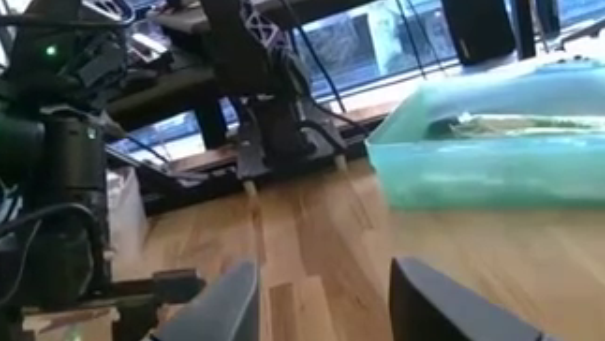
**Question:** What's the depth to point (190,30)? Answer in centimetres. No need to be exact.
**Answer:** About 111 cm from the camera.

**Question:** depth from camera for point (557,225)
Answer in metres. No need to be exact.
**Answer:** Somewhere near 0.48 m.

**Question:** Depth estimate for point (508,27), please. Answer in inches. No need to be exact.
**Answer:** I'd estimate 123 in.

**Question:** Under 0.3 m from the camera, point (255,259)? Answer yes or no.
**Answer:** no

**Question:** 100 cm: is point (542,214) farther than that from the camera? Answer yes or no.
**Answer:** no

